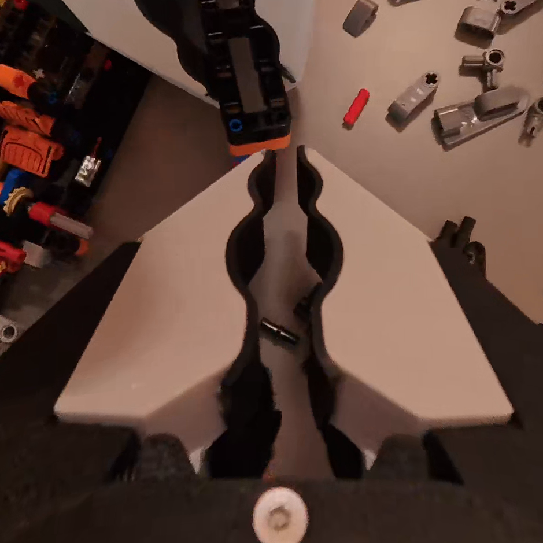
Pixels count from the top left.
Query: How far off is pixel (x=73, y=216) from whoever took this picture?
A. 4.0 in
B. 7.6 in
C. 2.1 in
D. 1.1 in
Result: B
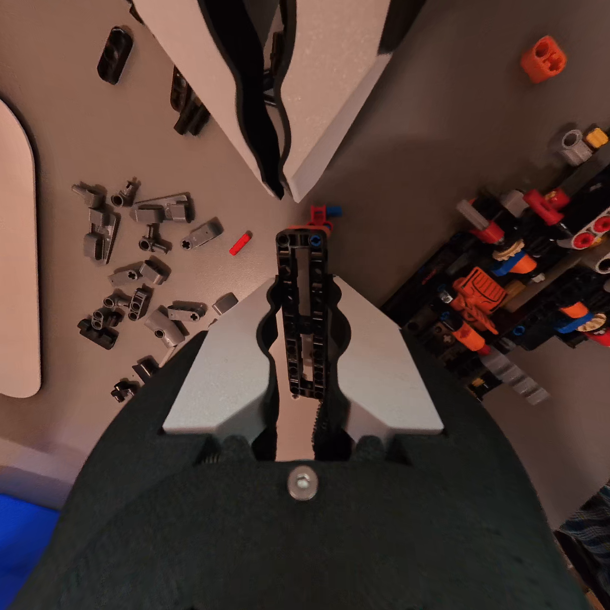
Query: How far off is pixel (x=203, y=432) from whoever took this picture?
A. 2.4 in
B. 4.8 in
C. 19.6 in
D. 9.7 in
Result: A
